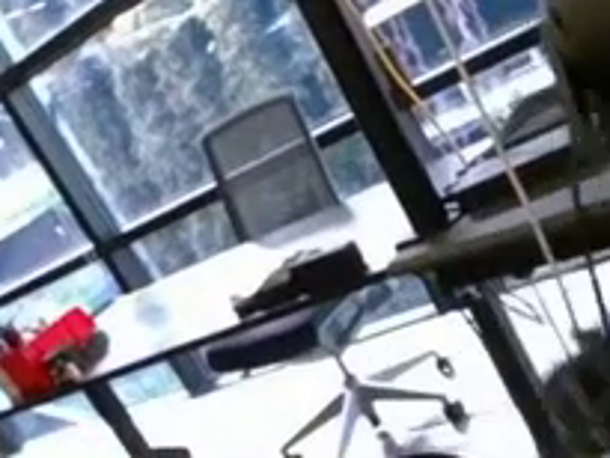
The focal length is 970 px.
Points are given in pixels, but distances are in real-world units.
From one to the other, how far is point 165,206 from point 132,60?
0.631m

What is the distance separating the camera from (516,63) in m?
3.288

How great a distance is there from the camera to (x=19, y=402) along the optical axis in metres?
2.759

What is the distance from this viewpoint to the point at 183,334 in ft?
7.859

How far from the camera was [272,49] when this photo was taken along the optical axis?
377.9 cm

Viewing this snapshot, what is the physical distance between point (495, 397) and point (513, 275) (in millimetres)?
2026

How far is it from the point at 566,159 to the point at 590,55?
0.720 m

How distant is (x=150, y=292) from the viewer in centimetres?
314.7

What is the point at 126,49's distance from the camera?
4.011 m

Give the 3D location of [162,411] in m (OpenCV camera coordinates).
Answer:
(-0.685, 0.883, 4.580)

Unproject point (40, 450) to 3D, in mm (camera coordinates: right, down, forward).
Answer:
(-1372, 1152, 4926)

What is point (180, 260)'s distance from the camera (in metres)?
4.309

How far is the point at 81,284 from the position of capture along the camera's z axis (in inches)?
179.65

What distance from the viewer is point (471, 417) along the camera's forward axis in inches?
116.80

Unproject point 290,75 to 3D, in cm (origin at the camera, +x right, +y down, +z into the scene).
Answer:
(-5.5, -58.0, 378.7)

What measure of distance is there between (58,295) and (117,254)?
0.453 m

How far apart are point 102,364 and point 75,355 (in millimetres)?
164
